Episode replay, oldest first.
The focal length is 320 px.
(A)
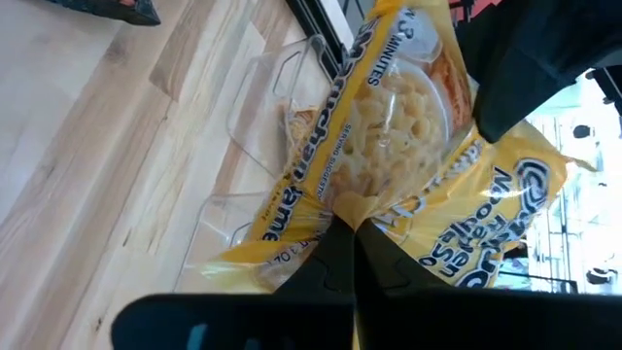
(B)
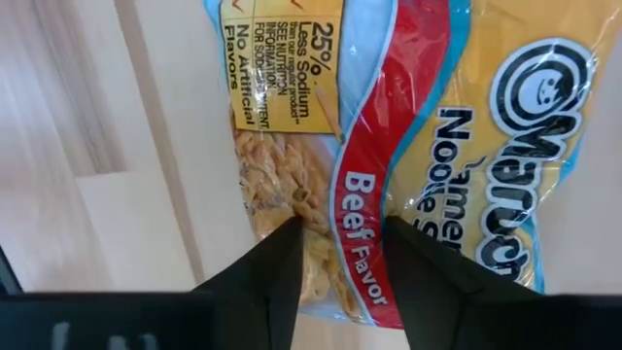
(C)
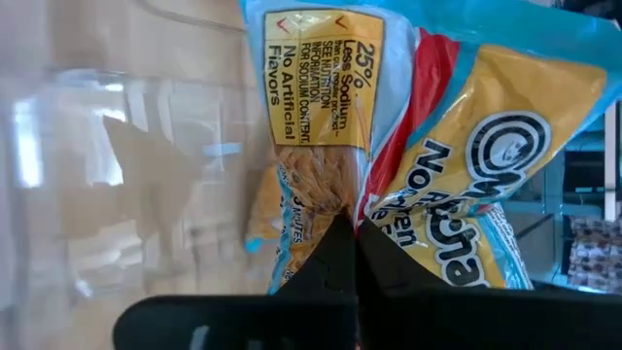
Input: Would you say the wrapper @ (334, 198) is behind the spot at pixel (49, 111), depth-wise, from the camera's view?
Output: no
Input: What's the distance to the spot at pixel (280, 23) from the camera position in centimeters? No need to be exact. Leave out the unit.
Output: 10
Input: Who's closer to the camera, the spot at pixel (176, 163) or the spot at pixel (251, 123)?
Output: spot at pixel (176, 163)
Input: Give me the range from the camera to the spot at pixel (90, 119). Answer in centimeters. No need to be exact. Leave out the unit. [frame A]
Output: 27
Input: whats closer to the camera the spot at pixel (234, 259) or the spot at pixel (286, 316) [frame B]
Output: spot at pixel (286, 316)
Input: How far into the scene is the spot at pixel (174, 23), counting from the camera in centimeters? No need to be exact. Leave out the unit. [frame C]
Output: 23
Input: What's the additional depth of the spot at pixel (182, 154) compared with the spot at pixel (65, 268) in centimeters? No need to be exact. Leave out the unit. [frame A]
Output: 10
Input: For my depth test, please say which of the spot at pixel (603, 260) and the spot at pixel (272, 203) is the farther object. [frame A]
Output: spot at pixel (603, 260)
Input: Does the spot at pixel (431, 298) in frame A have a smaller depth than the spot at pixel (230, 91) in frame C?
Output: yes
